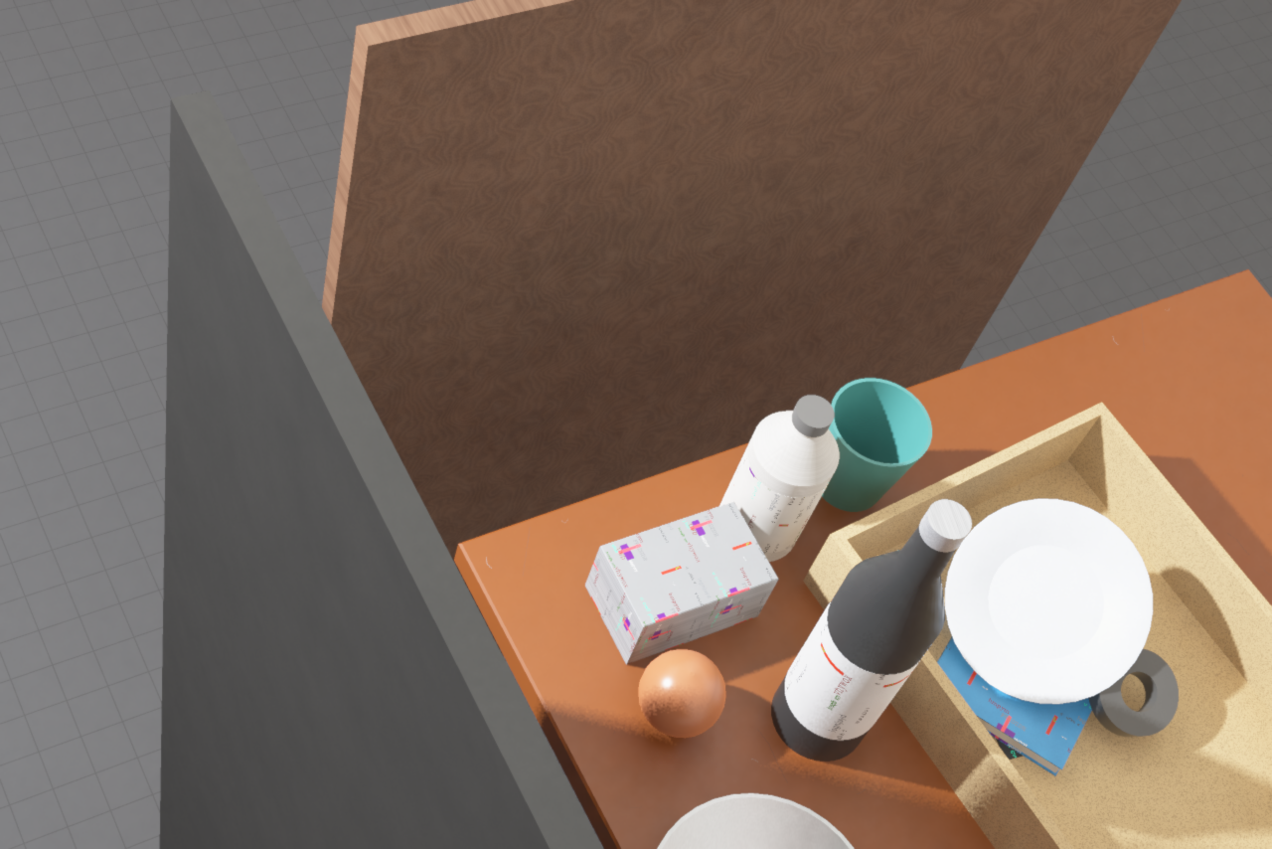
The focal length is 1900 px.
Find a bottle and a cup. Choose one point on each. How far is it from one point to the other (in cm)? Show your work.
Bottle: pixel (869, 640), depth ≈ 131.1 cm
Cup: pixel (875, 435), depth ≈ 160.6 cm
Offset across the image ≈ 14.6 cm
Depth offset = 160.6 - 131.1 = 29.5 cm
Total distance = √(offset across the image² + depth offset²) = √(14.6² + 29.5²) = 32.9 cm
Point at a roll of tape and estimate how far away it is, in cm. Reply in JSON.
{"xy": [1154, 703], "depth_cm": 151.4}
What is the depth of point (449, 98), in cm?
142.3
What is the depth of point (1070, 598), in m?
1.527
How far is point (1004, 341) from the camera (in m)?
2.581
